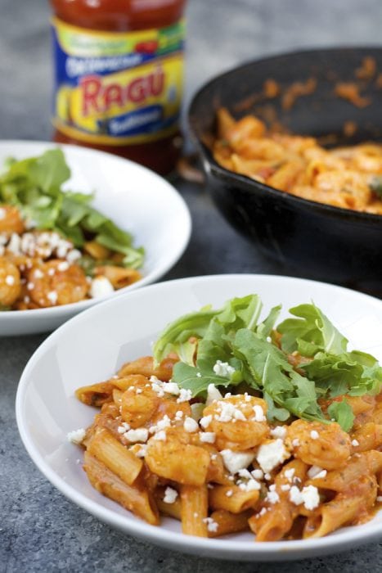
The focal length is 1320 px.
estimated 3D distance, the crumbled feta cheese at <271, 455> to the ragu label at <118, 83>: 17.6 inches
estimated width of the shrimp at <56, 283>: 1.1 inches
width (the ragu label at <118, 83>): 3.3 inches
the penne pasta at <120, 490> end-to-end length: 1.8 inches
